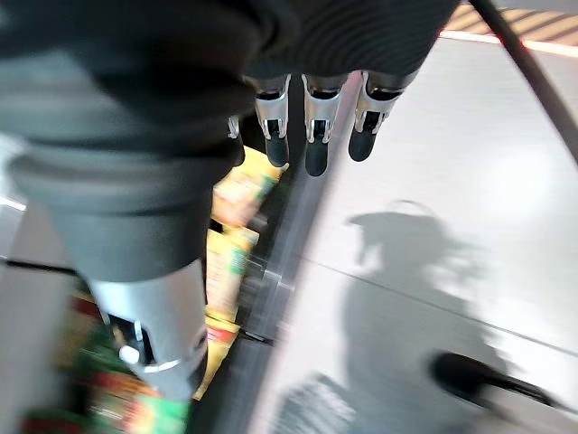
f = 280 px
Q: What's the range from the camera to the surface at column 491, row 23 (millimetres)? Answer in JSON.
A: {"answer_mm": 152}
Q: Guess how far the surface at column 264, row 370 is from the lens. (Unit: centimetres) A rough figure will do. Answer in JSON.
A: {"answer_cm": 52}
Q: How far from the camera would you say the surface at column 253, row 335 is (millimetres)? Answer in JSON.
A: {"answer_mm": 518}
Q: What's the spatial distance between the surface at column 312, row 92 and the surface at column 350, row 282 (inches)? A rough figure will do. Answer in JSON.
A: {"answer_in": 18}
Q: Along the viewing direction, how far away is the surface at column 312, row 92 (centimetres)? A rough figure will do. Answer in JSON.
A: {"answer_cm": 14}
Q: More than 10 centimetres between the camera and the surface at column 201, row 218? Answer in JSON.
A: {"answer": false}
